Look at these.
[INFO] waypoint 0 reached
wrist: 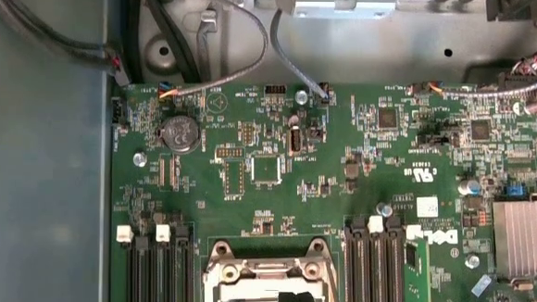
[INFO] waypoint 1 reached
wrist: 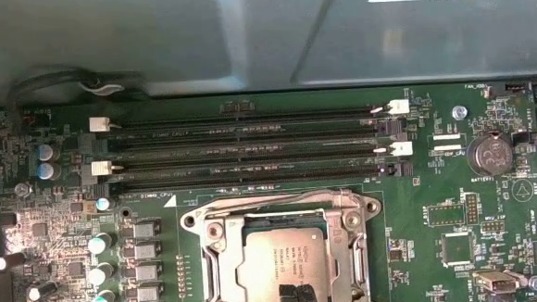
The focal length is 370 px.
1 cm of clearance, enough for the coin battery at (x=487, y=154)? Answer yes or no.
No.
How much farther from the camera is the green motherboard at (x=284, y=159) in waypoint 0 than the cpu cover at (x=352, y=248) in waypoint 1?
3.0 cm.
